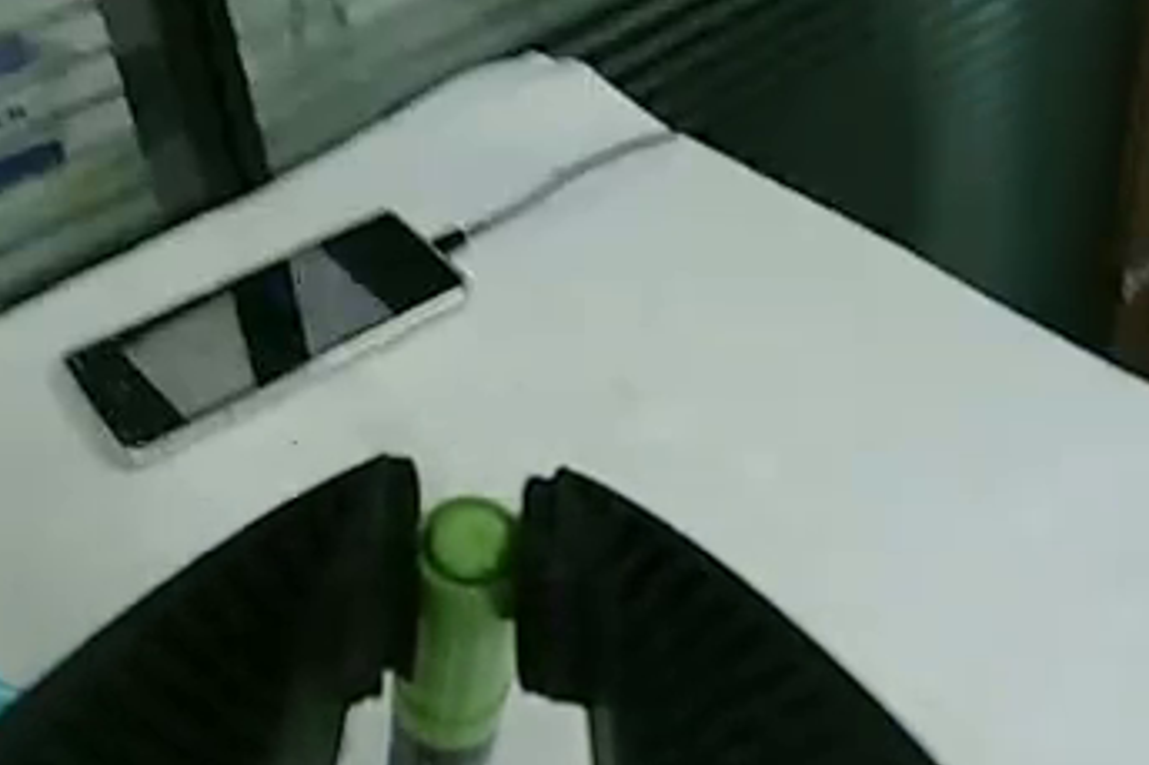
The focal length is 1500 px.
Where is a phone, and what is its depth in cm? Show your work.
Location: (268, 335)
Edge pixels: (94, 408), (438, 244)
Apparent size = sqrt((438 - 94)^2 + (408 - 244)^2) = 381 px
Actual size: about 16.7 cm
Distance = focal length * actual size / apparent size = 1500 * 16.7 / 381 = 65.7 cm
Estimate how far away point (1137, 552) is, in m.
0.523
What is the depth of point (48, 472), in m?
0.601
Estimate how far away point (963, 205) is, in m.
1.194
